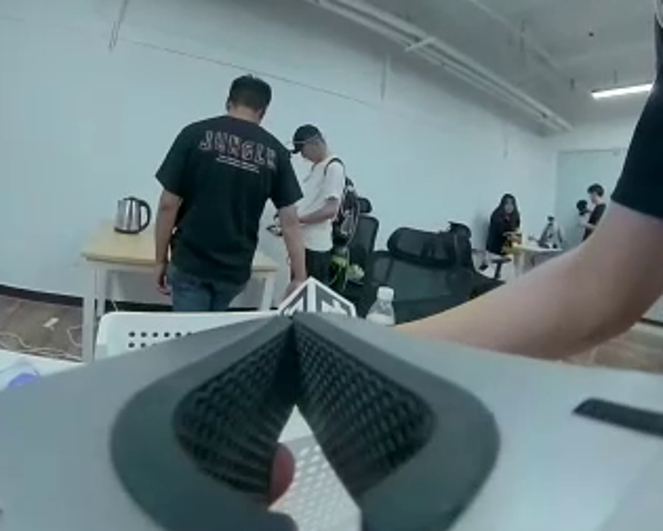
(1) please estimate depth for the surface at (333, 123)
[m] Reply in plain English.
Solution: The depth is 2.82 metres.
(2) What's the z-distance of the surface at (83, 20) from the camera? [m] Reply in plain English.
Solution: I'd estimate 1.50 metres.
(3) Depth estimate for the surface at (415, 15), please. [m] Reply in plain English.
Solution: Looks like 2.66 metres.
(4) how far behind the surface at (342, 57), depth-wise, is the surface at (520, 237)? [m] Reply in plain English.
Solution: About 1.71 metres.
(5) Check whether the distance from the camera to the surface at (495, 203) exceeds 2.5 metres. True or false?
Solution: True.
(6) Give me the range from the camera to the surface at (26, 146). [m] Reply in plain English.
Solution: 1.62 metres, roughly.
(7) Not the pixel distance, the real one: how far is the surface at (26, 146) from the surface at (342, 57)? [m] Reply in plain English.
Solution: roughly 2.93 metres
